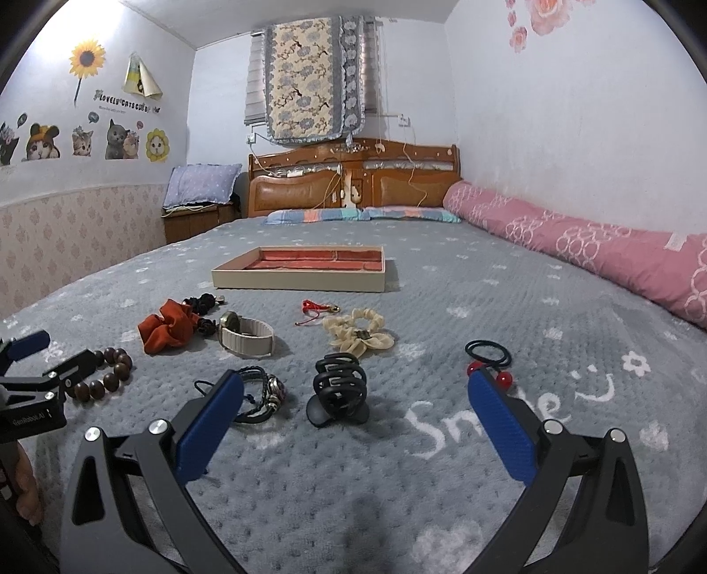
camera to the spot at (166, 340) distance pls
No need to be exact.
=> 10 inches
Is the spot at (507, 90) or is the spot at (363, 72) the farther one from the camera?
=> the spot at (363, 72)
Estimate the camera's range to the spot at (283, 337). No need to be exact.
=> 12 inches
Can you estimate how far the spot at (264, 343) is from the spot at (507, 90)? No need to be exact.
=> 70 inches
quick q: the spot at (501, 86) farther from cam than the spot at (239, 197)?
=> no
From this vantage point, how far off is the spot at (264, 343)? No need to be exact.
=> 11 inches
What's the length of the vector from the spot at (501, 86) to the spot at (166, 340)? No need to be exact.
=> 76 inches
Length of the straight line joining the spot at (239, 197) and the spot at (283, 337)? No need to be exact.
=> 87 inches
